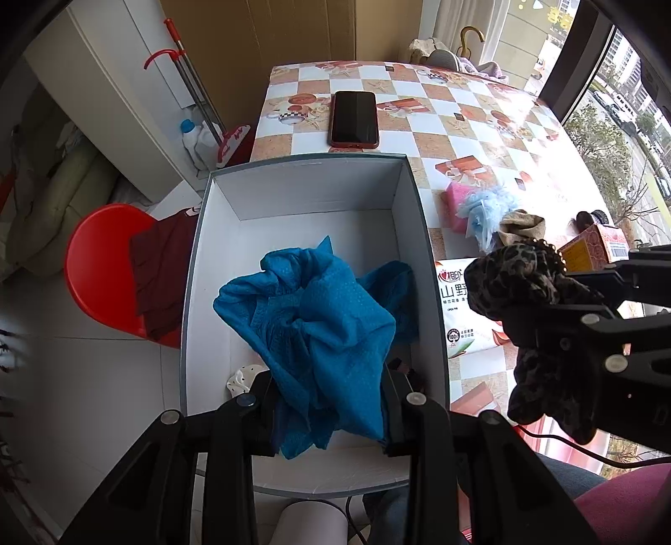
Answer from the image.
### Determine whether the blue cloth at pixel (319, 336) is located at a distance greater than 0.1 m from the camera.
No.

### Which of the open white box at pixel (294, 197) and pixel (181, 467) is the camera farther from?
The open white box at pixel (294, 197).

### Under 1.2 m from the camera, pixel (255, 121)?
Yes.

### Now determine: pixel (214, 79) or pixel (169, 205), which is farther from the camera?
Pixel (169, 205).

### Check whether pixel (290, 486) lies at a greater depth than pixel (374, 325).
Yes.

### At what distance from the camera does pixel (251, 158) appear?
0.355 m.

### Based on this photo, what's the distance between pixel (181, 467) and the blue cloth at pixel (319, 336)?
0.060 m.

